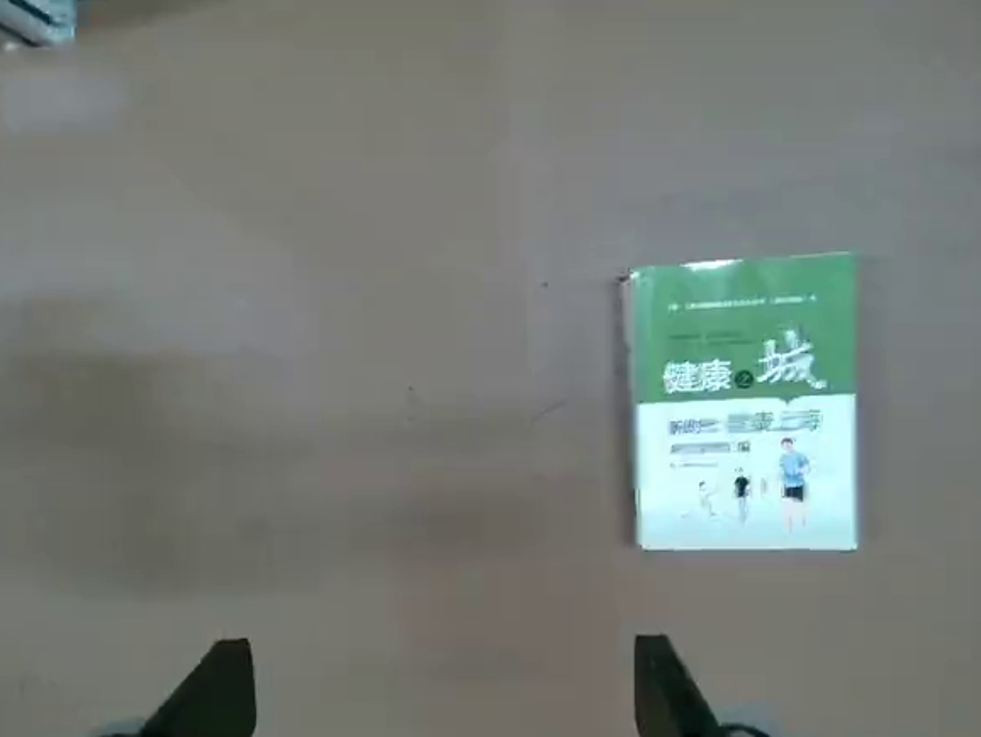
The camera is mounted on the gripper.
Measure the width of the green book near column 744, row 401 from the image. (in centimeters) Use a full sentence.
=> Side to side, the width of the green book near column 744, row 401 is about 17.8 cm.
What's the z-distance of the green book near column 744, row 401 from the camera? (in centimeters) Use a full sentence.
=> In camera coordinates, the green book near column 744, row 401 has a depth of 53.4 cm.
